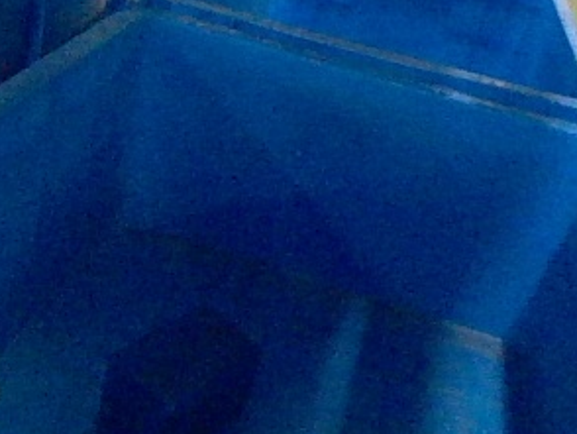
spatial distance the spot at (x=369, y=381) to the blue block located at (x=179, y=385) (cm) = 14.4
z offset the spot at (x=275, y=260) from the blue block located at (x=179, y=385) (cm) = 16.8
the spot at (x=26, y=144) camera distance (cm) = 37.5
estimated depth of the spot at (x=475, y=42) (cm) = 87.3
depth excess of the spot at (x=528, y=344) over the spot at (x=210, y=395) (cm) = 11.1
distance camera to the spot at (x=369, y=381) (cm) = 48.5
